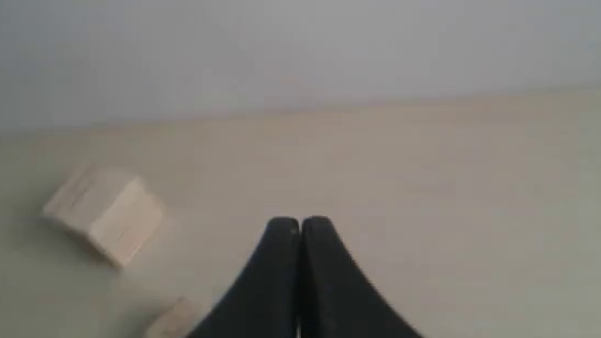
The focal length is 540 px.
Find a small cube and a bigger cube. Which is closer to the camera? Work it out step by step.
Small cube: at (170, 326), depth ≈ 47.5 cm
Bigger cube: at (106, 214), depth ≈ 54.3 cm
Comparison: 47.5 < 54.3
Closer to the camera: small cube
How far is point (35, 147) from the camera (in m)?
0.774
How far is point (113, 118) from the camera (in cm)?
76.9
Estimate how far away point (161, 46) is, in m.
0.650
